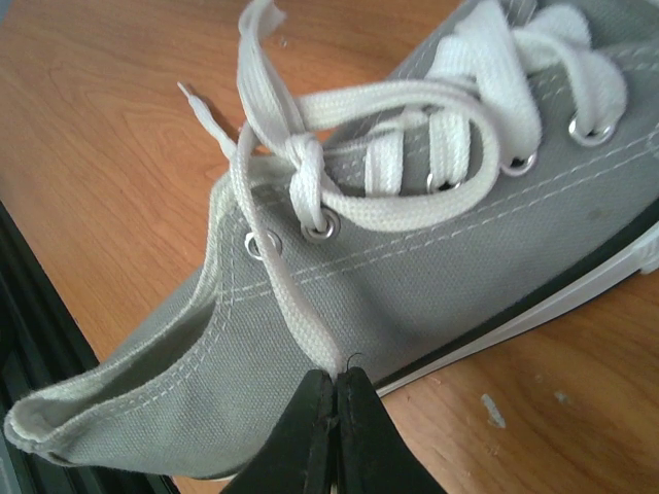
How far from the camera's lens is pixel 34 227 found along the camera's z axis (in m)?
0.307

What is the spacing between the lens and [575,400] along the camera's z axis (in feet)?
0.371

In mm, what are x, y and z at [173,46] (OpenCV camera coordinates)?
(-102, -130, 261)

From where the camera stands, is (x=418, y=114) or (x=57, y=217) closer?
(x=418, y=114)

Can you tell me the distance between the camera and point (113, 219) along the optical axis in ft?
0.827

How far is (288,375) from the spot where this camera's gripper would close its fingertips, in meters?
0.018

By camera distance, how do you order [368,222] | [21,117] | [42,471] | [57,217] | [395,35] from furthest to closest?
1. [21,117]
2. [57,217]
3. [42,471]
4. [395,35]
5. [368,222]

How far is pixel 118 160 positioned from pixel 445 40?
0.236 meters

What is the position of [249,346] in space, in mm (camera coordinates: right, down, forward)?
(-22, 27, 110)

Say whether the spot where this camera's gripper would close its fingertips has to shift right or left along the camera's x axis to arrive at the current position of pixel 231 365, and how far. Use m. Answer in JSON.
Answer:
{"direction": "left", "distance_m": 0.029}

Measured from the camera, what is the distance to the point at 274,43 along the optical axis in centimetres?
21.2

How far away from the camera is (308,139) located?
0.303 feet

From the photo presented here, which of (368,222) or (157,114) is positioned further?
(157,114)

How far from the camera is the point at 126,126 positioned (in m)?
0.270

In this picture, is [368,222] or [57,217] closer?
[368,222]

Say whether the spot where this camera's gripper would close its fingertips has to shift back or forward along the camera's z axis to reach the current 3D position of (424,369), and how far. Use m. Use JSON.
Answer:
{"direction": "forward", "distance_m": 0.020}

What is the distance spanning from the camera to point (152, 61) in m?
0.271

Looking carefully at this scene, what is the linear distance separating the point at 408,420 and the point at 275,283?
0.251ft

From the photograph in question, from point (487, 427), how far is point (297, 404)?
0.081 metres

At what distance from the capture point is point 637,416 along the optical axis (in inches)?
4.16

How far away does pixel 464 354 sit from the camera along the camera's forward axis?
116mm

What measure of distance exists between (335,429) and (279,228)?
0.155 feet

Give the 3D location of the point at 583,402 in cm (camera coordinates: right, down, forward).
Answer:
(7.1, 4.4, 11.2)

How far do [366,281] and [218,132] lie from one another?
5.92 inches

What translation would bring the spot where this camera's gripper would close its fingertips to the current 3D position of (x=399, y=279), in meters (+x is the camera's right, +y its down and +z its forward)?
(0.016, -0.026, 0.004)

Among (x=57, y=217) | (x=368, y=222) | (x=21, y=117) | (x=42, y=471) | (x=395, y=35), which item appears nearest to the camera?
(x=368, y=222)
